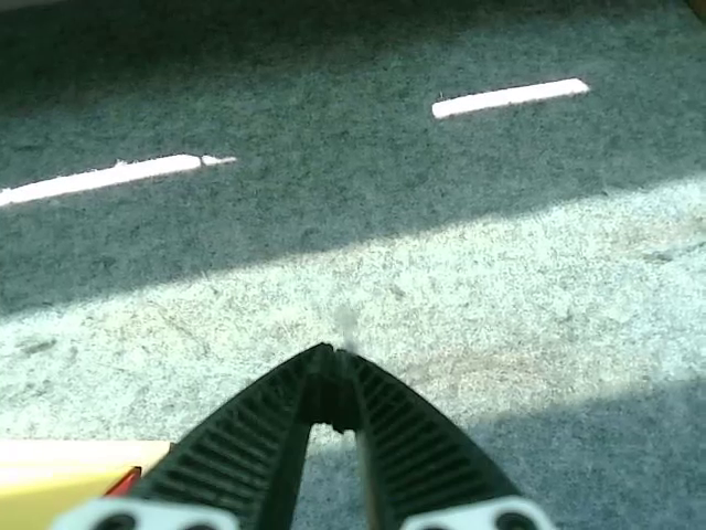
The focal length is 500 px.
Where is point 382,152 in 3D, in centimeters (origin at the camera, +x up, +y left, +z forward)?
(6.0, -0.9, 26.5)

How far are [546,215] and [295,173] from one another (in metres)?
0.129

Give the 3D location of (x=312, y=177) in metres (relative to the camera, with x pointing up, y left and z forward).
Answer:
(0.046, 0.028, 0.260)

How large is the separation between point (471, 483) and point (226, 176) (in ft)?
0.713

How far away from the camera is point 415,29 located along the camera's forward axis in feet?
1.011

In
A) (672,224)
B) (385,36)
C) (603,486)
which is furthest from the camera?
(385,36)

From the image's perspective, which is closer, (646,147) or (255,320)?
(255,320)

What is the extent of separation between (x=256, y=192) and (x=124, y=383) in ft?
0.357

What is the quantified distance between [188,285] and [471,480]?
0.598ft

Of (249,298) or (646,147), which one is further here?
(646,147)

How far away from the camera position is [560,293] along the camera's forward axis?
0.224 m

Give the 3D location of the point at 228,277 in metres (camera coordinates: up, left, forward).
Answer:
(-0.006, 0.065, 0.235)

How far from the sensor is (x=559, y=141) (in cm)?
26.4

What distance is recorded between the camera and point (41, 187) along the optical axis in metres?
0.266

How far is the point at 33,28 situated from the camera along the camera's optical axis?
33.0cm

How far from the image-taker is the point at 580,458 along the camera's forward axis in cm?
19.3

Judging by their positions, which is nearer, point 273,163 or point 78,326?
point 78,326

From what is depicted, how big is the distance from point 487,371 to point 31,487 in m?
0.184

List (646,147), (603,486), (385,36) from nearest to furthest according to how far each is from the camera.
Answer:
(603,486)
(646,147)
(385,36)

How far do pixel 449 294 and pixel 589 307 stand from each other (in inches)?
2.41

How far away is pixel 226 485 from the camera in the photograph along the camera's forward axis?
82 mm

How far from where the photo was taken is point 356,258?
23.7 cm

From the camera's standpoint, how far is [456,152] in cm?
26.3
